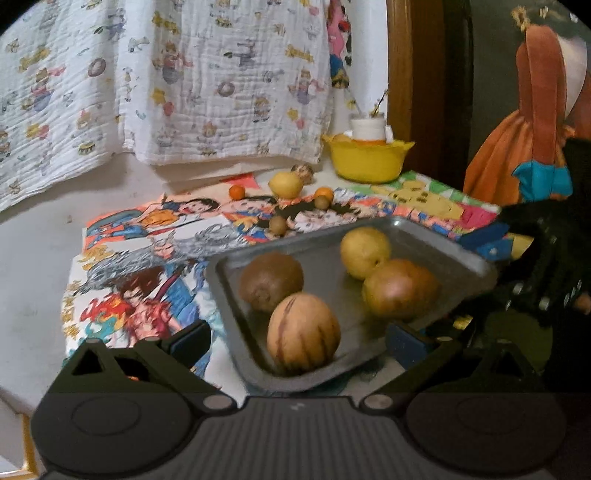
After turning the picture upside down, would the yellow fruit at (x=364, y=247) end up nearer the bottom edge than the brown mottled ball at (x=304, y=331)? Answer: yes
To crop away whatever lies beyond the yellow fruit at (x=364, y=247), on the side opposite the kiwi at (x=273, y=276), which edge of the image would you trim, left or right? Answer: right
Which side of the kiwi, left or right, should a spoon go if it must sit between the kiwi and the yellow fruit at (x=364, y=247) in the picture? Answer: right
